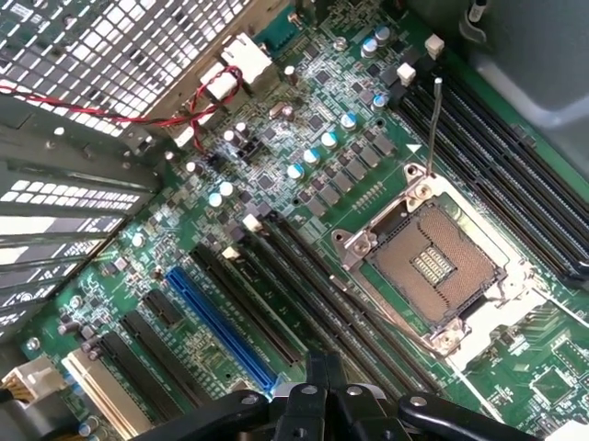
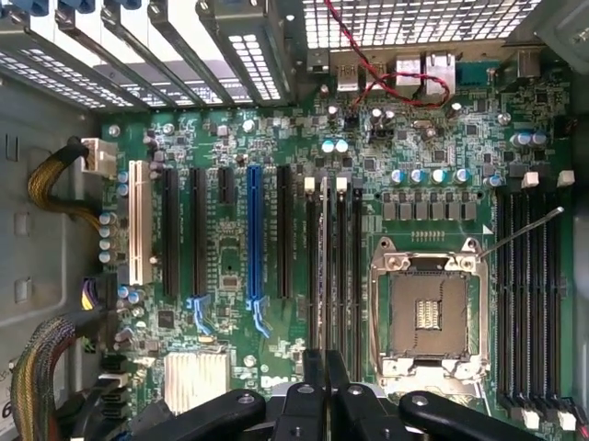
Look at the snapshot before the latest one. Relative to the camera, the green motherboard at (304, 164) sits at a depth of 21 centimetres.
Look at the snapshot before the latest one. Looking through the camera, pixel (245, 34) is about 20 centimetres away.
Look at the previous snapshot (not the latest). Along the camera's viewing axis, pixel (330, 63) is 21 centimetres out.
